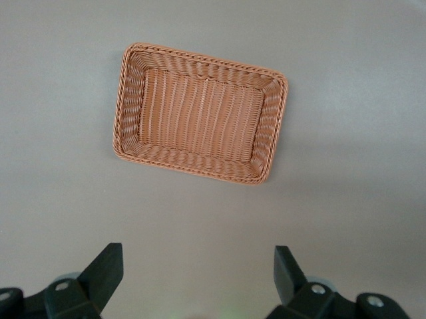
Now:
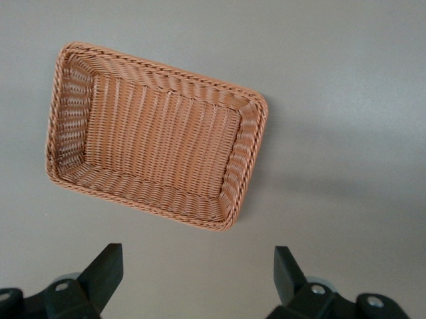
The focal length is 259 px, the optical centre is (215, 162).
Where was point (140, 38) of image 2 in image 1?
[181, 38]
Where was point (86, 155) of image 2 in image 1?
[140, 135]
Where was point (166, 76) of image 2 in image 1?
[208, 65]
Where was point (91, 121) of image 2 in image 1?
[143, 107]
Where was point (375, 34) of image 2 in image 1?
[362, 23]
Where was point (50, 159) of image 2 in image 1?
[116, 137]
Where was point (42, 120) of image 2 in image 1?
[102, 110]
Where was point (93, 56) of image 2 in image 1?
[149, 53]
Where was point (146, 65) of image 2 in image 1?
[192, 57]
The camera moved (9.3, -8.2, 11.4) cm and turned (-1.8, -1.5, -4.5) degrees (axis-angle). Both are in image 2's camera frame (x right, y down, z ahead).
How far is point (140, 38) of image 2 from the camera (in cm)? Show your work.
Same point in image 1: (181, 38)
Lens distortion: small
With the camera's turn undone = (181, 38) rotated by (1.8, 1.5, 4.5) degrees = (198, 26)
Disparity in x = 198 − 140 = 58 px
Pixels from centre = 198 − 215 = -17 px
Depth = (focal length × move right − pixels from centre × move ahead) / disparity = (259 × 9.3 − (-17) × 11.4) / 58 = (2408.7 − (-193.8)) / 58 = 2602.5 / 58 = 44.9 cm
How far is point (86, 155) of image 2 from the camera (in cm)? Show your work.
Same point in image 1: (140, 135)
Lens distortion: small
With the camera's turn undone = (140, 135) rotated by (1.8, 1.5, 4.5) degrees = (150, 121)
Disparity in x = 150 − 86 = 64 px
Pixels from centre = 150 − 215 = -65 px
Depth = (focal length × move right − pixels from centre × move ahead) / disparity = (259 × 9.3 − (-65) × 11.4) / 64 = (2408.7 − (-741)) / 64 = 3149.7 / 64 = 49.2 cm
